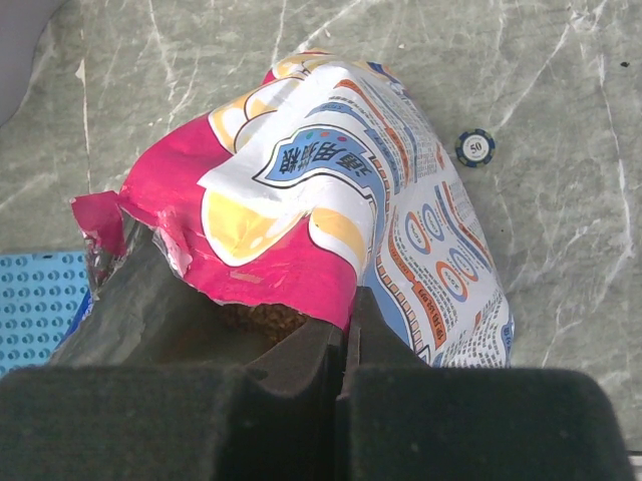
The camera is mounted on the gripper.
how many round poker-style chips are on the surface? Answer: there's one round chip.
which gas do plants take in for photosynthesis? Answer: carbon dioxide
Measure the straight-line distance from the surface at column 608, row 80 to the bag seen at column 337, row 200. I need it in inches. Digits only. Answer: 16.6
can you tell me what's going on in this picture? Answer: a black gripper is over an open pink and white plastic bag on a grey marbled surface, with a small round chip and part of a blue bumpy mat nearby.
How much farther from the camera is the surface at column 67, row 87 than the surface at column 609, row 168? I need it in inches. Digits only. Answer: 2.6
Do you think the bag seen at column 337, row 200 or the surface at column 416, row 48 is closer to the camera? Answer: bag seen at column 337, row 200
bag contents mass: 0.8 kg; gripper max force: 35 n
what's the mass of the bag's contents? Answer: 0.8 kg
